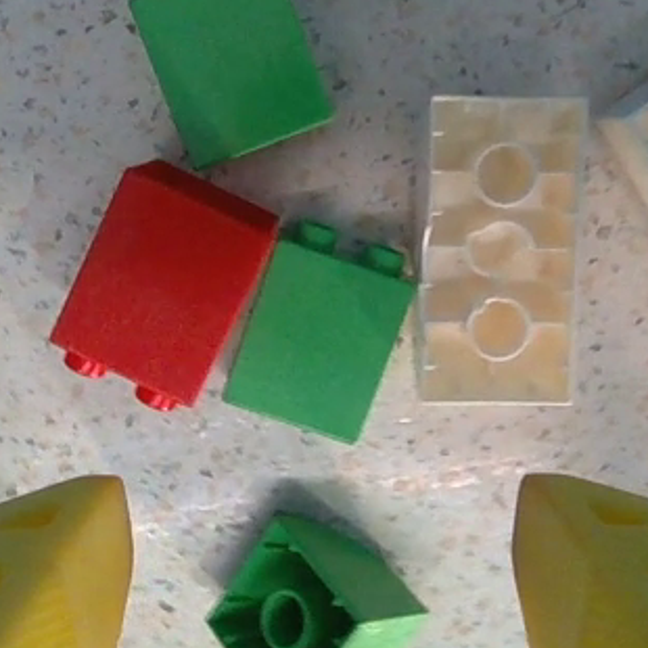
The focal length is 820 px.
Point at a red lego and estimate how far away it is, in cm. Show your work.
Location: (178, 253)
Endpoints: (89, 252), (235, 320)
Size in pixels = sqrt((235 - 89)^2 + (320 - 252)^2) = 161 px
Real size: about 3.1 cm
Distance = focal length * real size / size in pixels = 820 * 3.1 / 161 = 15.8 cm
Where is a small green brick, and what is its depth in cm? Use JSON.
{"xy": [314, 619], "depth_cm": 17.6}
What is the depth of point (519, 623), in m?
0.201
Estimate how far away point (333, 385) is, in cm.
17.7
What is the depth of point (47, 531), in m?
0.076
